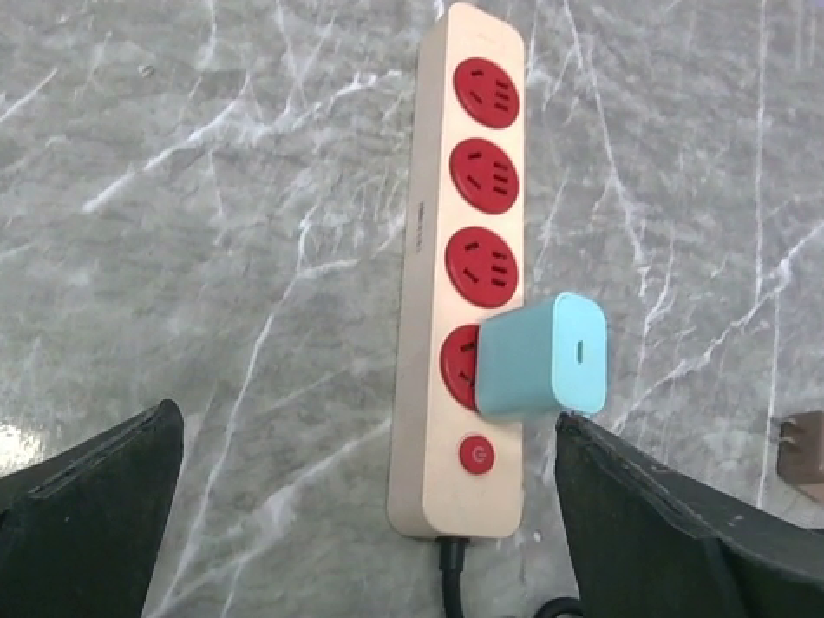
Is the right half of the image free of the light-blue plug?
no
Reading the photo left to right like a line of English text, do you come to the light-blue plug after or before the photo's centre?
after
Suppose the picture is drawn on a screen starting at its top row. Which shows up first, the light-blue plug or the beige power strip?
the beige power strip
